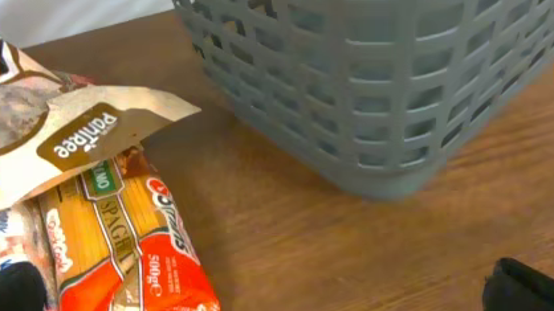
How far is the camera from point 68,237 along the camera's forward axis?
10.26 inches

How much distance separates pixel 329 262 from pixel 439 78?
5.26 inches

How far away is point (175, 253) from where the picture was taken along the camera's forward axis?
0.247 meters

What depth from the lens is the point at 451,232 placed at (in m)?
0.277

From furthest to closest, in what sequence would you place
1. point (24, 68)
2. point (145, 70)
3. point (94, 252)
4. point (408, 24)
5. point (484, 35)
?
point (145, 70)
point (24, 68)
point (94, 252)
point (484, 35)
point (408, 24)

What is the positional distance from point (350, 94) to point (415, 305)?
12.7 cm

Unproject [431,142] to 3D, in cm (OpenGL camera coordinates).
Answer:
(8.7, 0.8, -24.3)

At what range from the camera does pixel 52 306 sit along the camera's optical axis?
0.232 m

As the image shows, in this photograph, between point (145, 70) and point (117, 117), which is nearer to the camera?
point (117, 117)

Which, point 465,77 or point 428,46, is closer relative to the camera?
point 428,46

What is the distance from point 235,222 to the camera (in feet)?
0.998

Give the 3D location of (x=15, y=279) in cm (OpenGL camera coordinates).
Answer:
(-5.1, -2.4, -8.5)

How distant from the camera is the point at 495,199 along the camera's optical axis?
290 millimetres

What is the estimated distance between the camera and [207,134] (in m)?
0.378

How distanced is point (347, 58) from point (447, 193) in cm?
15.4

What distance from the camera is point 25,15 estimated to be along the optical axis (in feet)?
1.770

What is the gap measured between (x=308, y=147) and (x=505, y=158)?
0.148 metres

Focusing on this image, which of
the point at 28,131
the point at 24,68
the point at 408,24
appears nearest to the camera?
the point at 408,24

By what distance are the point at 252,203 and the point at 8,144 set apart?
166 millimetres

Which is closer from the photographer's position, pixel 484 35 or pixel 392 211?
pixel 484 35

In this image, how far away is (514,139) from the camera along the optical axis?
1.071 feet

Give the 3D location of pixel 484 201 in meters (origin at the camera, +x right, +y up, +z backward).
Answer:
(0.140, -0.031, -0.290)

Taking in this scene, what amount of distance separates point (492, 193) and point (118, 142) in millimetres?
257
